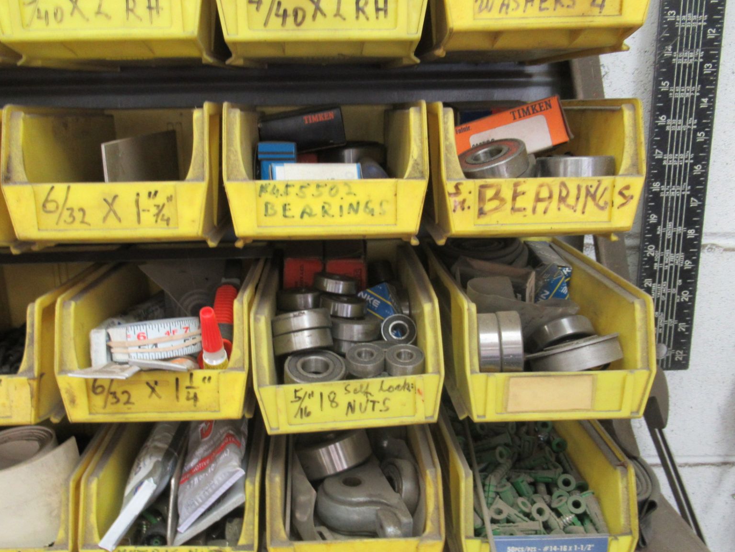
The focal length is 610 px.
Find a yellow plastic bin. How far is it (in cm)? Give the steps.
Location: (552, 386)
Opposite edges: (445, 358), (653, 347)
Size in pixels = √((653 − 445)² + (358 − 347)²) = 208 px
Physical size ≈ 10.7 cm
Distance from the camera = focal length × physical size / size in pixels = 610 × 10.7 / 208 = 31.4 cm
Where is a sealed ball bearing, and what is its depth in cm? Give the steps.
Location: (497, 160)
Opposite edges: (459, 163), (532, 157)
Size in pixels = √((532 − 459)² + (163 − 157)²) = 73 px
Physical size ≈ 3.7 cm
Distance from the camera = focal length × physical size / size in pixels = 610 × 3.7 / 73 = 30.9 cm
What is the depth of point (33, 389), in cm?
31.0
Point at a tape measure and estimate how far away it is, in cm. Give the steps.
Location: (155, 339)
Opposite edges: (108, 344), (198, 334)
Size in pixels = √((198 − 108)² + (344 − 334)²) = 91 px
Physical size ≈ 4.8 cm
Distance from the camera = focal length × physical size / size in pixels = 610 × 4.8 / 91 = 32.2 cm
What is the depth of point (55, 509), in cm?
34.7
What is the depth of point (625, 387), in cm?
31.0
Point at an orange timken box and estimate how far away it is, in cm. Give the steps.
Location: (519, 125)
Opposite edges: (455, 135), (567, 120)
Size in pixels = √((567 − 455)² + (135 − 120)²) = 113 px
Physical size ≈ 6.4 cm
Distance from the camera = focal length × physical size / size in pixels = 610 × 6.4 / 113 = 34.5 cm
